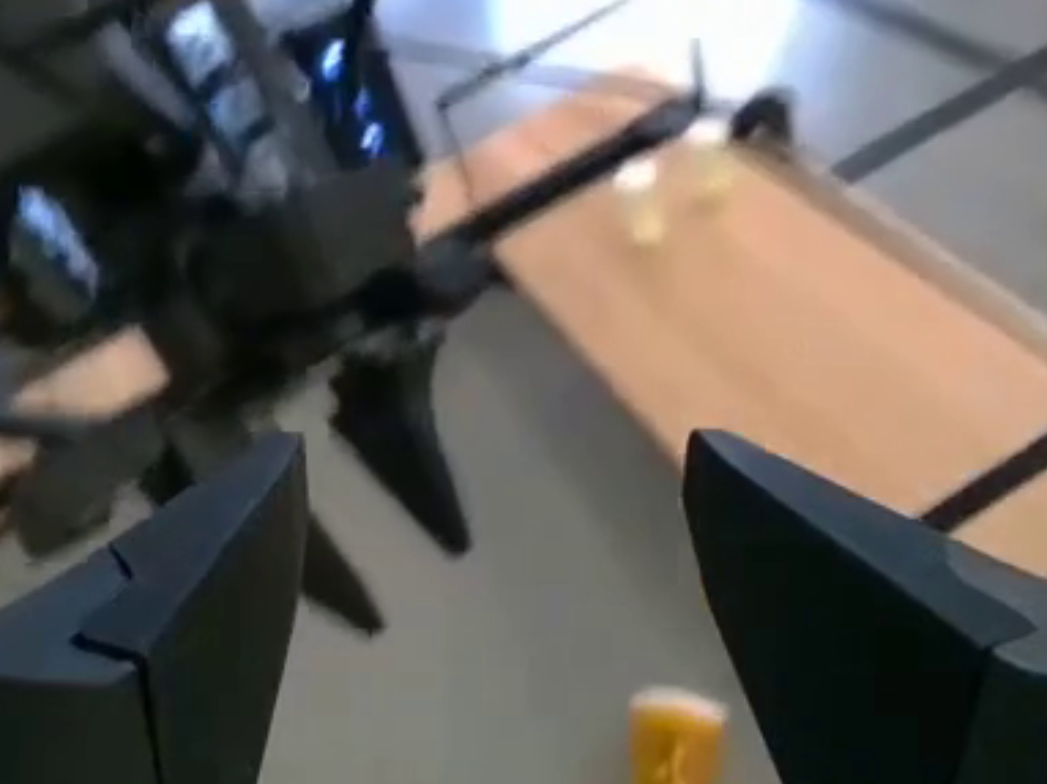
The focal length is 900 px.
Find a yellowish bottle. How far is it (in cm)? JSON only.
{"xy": [676, 717], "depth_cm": 43.5}
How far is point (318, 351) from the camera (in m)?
0.30
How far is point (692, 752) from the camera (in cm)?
42.8
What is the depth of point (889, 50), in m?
2.04
